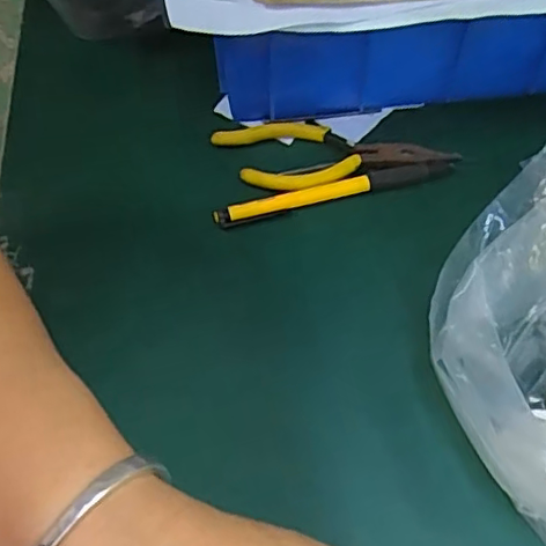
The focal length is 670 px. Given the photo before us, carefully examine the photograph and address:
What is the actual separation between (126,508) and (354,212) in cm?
23.0

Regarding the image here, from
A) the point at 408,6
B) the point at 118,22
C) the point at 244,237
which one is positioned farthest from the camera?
the point at 118,22

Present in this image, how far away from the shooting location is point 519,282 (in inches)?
11.87

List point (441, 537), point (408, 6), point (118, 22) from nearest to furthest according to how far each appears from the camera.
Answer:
point (441, 537), point (408, 6), point (118, 22)

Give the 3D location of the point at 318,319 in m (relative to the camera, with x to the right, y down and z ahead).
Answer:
(0.024, 0.024, 0.345)

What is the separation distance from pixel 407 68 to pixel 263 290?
0.162 meters

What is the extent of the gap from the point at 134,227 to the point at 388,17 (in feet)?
0.564

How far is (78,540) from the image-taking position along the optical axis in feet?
0.584

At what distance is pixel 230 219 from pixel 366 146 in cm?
9.4

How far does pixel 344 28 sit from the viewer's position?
1.072ft

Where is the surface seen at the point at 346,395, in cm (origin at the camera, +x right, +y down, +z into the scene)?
(3.6, 5.9, 32.8)

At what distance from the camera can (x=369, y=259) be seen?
1.169ft

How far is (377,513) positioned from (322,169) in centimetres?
18.6

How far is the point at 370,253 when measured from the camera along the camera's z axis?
35.8 cm

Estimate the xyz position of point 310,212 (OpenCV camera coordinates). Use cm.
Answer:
(2.1, -3.4, 37.4)

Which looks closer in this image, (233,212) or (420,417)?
(420,417)

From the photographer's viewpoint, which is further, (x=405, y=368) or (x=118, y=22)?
(x=118, y=22)

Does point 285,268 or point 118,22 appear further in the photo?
point 118,22

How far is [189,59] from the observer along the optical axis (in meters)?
0.430

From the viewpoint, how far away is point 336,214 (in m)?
0.373

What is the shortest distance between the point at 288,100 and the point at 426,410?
0.199 meters

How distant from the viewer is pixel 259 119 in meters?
0.404

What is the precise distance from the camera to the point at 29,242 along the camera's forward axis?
0.364 metres
